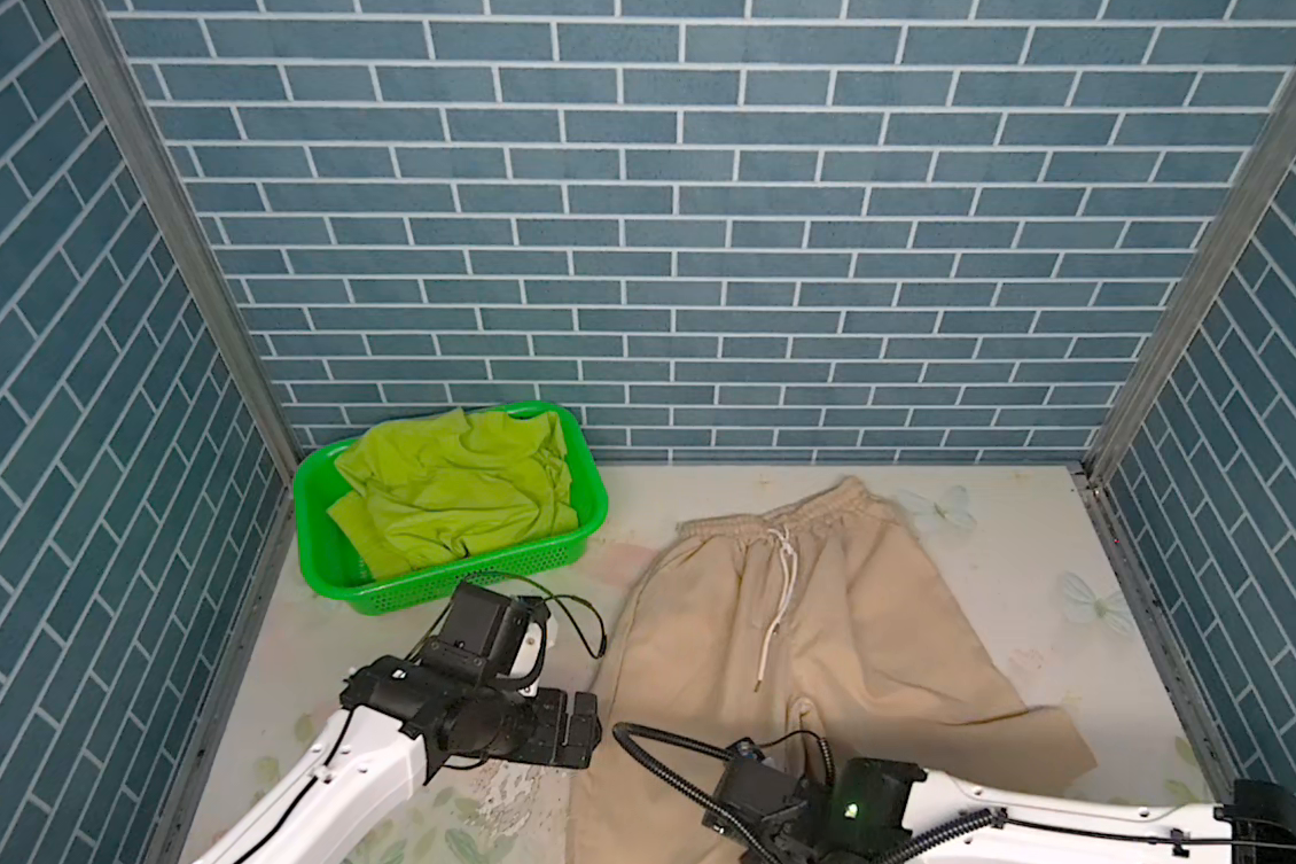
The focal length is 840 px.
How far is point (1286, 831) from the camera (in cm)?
44.8
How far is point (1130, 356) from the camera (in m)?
1.141
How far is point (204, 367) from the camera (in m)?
1.069
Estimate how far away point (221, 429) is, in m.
1.106
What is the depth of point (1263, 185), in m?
0.932
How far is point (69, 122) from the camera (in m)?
0.824
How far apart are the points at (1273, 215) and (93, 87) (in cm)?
125.5
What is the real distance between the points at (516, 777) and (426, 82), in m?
0.746
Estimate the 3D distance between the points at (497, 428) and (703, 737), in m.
0.615
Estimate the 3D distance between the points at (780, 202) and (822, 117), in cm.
10.1
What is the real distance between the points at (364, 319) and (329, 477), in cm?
21.1
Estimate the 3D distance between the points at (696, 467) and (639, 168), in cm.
45.4
